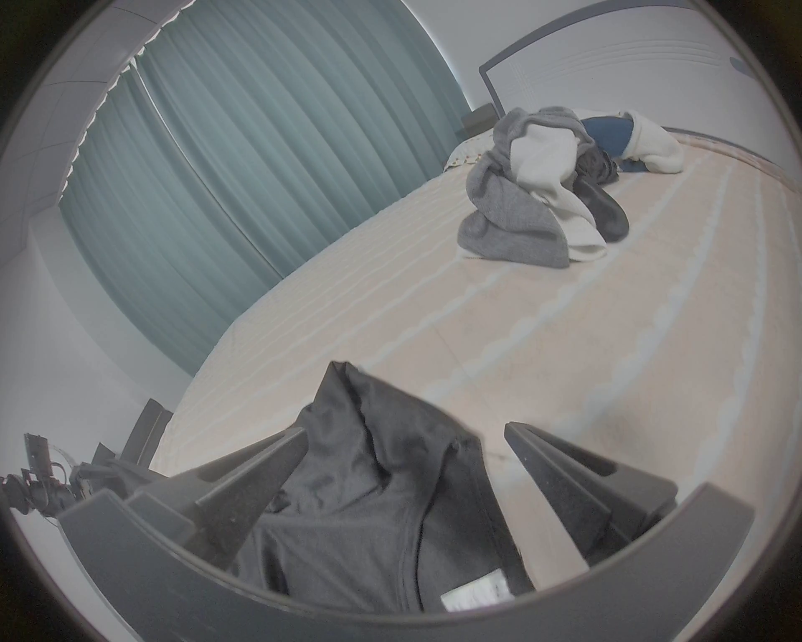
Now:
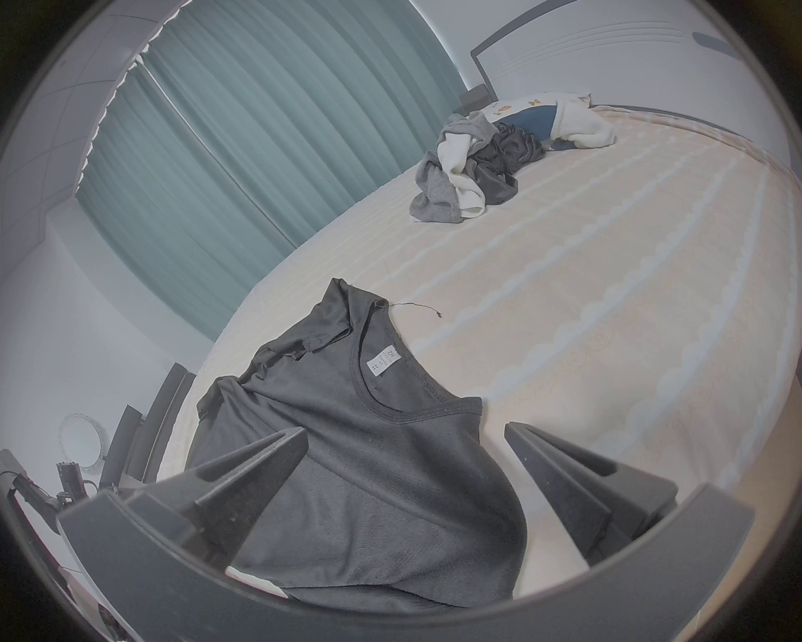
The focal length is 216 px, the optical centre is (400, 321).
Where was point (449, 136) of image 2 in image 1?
[535, 129]
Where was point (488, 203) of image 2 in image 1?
[604, 240]
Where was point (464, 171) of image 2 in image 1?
[564, 184]
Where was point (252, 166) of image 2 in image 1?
[238, 185]
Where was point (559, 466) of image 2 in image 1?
on the gripper
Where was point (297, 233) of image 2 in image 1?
[284, 262]
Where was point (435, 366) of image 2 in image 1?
out of view
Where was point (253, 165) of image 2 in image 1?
[239, 184]
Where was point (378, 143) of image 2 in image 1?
[377, 165]
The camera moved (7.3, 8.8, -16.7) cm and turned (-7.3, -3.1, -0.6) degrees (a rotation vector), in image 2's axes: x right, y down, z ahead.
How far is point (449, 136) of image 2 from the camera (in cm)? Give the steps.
Same point in image 1: (535, 129)
Lens distortion: too large to triangulate
Depth by eye: about 29.2 cm
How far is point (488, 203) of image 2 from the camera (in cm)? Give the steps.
Same point in image 1: (604, 240)
Lens distortion: too large to triangulate
Depth by eye: about 31.0 cm
